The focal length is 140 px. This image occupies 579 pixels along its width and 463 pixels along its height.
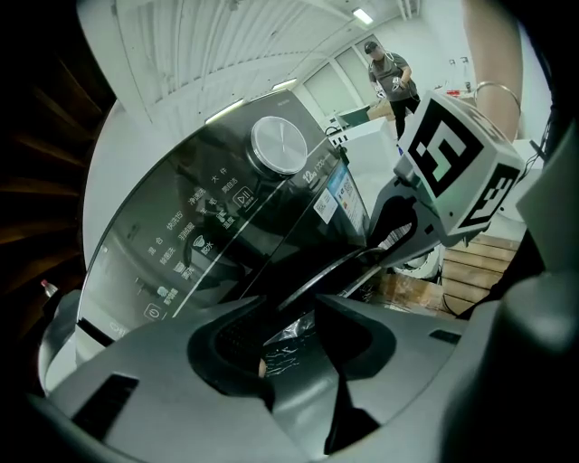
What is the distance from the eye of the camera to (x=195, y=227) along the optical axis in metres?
0.100

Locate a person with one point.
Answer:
[388, 68]

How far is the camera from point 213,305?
0.111 metres

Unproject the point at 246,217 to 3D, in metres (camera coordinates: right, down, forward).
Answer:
(-0.041, -0.011, 0.124)

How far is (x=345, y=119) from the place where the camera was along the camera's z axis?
3.178m

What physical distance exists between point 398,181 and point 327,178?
0.315 ft

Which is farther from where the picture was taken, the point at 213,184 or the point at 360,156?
the point at 360,156

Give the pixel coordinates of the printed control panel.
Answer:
(190, 236)

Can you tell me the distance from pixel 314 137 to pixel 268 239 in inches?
6.17

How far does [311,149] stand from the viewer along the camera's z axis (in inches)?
6.66

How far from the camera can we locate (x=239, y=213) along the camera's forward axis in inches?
4.74

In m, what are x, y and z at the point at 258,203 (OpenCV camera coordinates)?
(-0.031, -0.025, 0.130)

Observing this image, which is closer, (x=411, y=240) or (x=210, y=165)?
(x=210, y=165)

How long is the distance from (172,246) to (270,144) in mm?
128

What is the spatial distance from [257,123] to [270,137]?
20 mm

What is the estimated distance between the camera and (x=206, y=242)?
106 mm

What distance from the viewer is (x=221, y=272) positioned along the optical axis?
113mm

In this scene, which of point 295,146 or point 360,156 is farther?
point 360,156

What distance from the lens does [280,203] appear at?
0.144m
